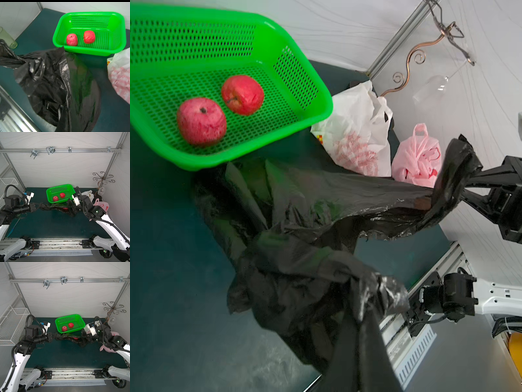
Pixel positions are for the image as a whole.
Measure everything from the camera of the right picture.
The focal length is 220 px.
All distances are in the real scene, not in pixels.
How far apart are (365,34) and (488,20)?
37.0 centimetres

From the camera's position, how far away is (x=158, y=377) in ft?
1.03

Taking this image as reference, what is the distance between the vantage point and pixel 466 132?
2.191 ft

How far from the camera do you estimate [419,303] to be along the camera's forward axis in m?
0.54

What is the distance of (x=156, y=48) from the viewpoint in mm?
417

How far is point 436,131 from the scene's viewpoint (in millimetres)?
747

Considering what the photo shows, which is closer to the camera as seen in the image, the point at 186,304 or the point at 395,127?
the point at 186,304

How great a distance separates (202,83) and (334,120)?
282 millimetres

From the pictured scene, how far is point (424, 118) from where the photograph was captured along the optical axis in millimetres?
772

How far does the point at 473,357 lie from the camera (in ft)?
1.95

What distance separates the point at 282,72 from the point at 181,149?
0.956ft

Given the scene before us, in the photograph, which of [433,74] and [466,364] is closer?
[466,364]

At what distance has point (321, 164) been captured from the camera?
57.0cm

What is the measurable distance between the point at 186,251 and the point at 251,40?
435 millimetres

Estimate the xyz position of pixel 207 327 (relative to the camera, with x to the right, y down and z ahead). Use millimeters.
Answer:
(-167, 179, 355)

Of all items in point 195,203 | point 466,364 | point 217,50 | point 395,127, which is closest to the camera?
point 195,203

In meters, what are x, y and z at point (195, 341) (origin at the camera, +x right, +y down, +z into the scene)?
(-0.178, 0.190, 0.343)

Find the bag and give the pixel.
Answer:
(299, 236)
